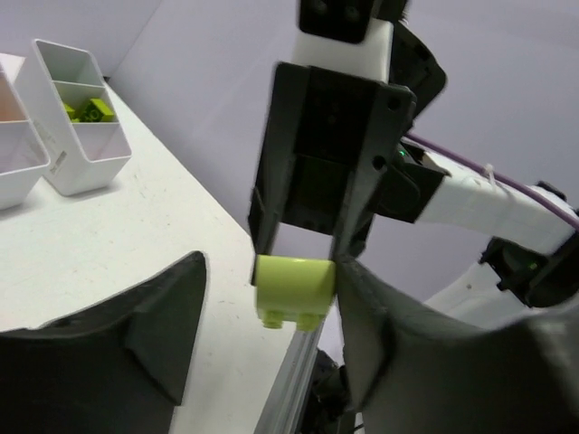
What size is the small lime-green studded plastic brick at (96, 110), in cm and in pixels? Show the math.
Physical size ≈ 4.6 cm
Endpoints: (80, 110), (111, 110)
Size in the image = 111 - 80 = 31 px
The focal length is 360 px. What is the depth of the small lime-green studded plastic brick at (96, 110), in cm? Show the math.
Distance = focal length * physical size / size in the image = 360 * 4.6 / 31 = 53.4 cm
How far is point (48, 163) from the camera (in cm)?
40.2
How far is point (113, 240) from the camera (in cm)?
49.4
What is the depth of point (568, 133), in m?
0.612
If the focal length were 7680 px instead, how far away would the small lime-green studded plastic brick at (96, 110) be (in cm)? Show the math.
Distance = focal length * physical size / size in the image = 7680 * 4.6 / 31 = 1139.6 cm
